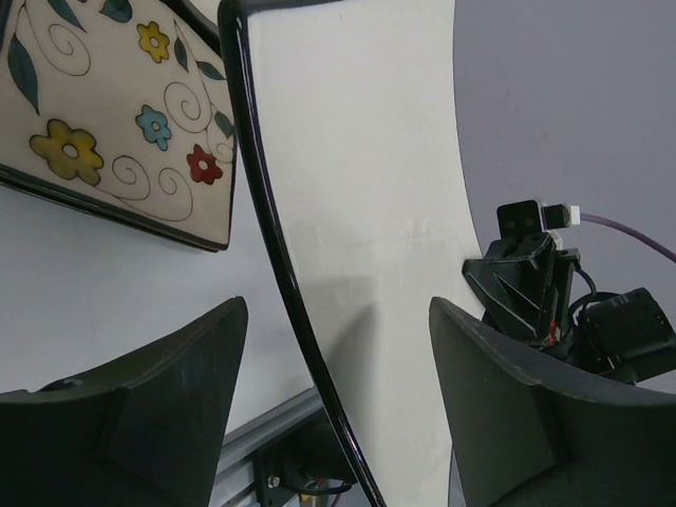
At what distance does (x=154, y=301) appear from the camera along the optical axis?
13.86 inches

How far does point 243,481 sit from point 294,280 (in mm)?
393

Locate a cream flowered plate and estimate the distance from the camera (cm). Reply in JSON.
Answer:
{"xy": [116, 116], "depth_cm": 31.8}

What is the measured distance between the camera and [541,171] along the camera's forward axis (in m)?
0.69

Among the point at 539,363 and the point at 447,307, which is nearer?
the point at 539,363

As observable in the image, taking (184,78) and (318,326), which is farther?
(184,78)

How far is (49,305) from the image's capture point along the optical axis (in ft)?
0.91

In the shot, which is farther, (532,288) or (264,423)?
(264,423)

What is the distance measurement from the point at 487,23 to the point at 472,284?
0.64m

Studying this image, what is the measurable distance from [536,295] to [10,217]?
37.5cm

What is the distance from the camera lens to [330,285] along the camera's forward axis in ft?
0.40

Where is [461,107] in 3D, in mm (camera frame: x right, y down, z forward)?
(217, -275, 744)

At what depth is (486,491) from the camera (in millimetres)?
95

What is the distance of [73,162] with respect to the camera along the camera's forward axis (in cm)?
27.9

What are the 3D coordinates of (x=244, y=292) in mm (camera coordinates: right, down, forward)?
(-107, 35, 458)

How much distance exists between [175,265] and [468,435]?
0.33m

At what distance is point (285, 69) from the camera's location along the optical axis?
0.366 ft

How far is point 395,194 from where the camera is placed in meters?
0.17
